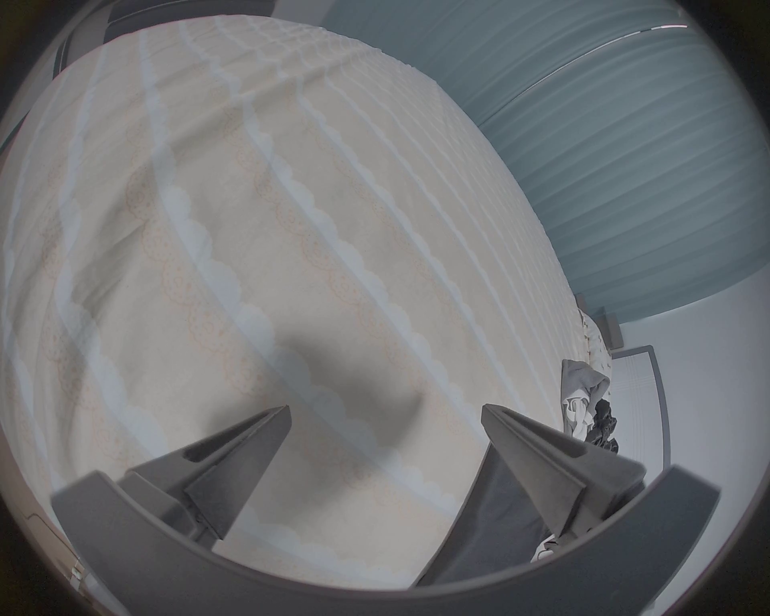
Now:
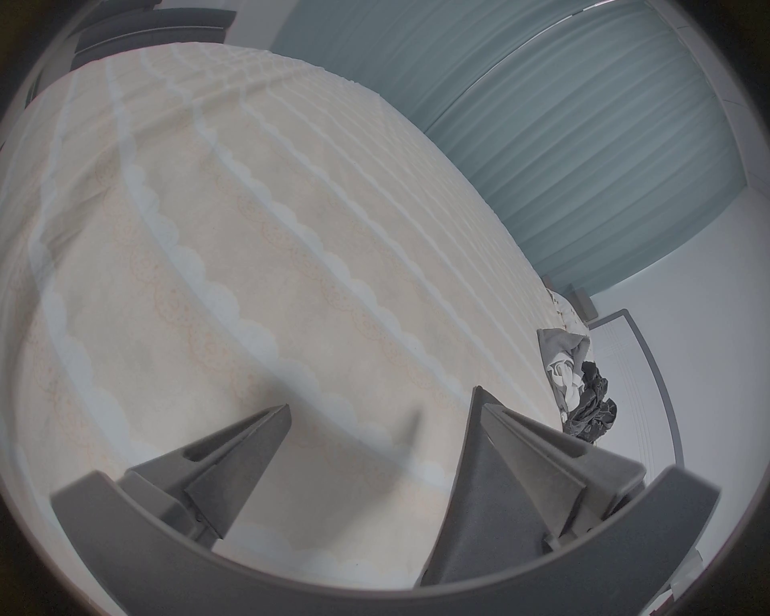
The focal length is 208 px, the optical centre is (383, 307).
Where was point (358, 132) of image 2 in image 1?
[420, 136]
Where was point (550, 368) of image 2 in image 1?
[566, 402]
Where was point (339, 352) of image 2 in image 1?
[396, 408]
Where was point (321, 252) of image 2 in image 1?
[386, 304]
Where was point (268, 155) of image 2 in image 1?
[332, 174]
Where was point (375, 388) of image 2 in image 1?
[419, 438]
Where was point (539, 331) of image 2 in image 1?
[564, 362]
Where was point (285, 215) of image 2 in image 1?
[352, 258]
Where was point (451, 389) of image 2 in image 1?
[478, 432]
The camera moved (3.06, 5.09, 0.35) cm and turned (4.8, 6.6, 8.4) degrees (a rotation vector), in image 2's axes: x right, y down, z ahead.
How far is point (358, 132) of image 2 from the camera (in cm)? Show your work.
Match in image 1: (420, 136)
Lens distortion: too large to triangulate
Depth ≈ 29.9 cm
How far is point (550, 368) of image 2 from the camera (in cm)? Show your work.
Match in image 1: (566, 402)
Lens distortion: too large to triangulate
Depth ≈ 38.0 cm
